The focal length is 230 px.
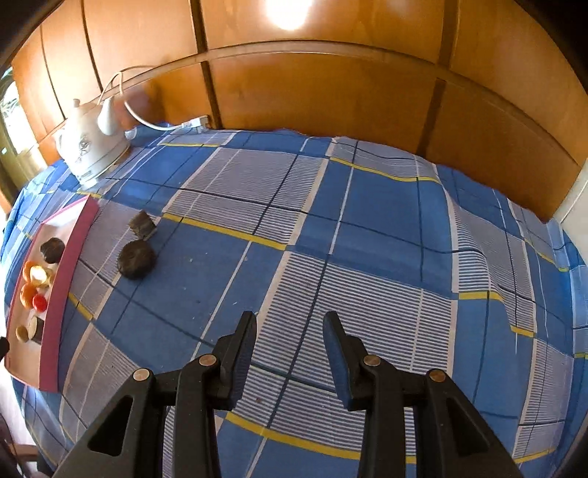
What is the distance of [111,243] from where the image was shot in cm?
22.8

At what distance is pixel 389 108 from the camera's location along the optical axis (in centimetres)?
26.8

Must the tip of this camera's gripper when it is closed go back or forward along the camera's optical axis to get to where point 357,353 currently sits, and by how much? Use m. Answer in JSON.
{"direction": "back", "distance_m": 0.048}

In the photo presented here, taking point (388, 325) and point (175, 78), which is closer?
point (388, 325)

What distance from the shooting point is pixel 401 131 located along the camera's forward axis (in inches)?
11.52

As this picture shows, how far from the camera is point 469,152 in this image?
259 millimetres

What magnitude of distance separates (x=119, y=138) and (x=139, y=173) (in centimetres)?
14.0

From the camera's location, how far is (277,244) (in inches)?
8.58

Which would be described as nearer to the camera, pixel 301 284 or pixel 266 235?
pixel 301 284

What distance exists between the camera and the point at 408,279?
189mm

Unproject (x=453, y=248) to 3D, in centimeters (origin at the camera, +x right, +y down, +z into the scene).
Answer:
(17.3, -0.9, 19.2)

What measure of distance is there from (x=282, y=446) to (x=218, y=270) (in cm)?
16.2

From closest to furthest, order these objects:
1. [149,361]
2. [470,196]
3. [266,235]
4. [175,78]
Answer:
[149,361] → [266,235] → [470,196] → [175,78]

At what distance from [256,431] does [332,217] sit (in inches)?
8.25

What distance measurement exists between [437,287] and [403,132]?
10.20 inches

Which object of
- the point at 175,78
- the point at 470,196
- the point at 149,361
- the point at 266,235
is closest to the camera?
the point at 149,361

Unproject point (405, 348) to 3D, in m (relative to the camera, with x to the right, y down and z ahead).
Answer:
(0.096, 0.076, 0.158)

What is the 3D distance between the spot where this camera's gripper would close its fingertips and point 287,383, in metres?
0.06

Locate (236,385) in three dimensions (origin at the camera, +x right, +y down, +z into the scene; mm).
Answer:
(-18, 44, 68)

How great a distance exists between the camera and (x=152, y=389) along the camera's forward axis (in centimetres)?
5.7

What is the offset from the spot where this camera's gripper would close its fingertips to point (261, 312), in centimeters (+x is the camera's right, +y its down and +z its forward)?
(-2.4, 0.9, 5.3)

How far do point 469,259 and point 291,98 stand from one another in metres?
0.34

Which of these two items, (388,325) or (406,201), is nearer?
(388,325)

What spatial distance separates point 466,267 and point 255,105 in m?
0.40

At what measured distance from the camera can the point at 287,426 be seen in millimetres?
129

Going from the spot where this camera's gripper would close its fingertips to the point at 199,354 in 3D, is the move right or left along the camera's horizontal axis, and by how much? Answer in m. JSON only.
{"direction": "left", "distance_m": 0.074}

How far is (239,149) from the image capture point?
318mm
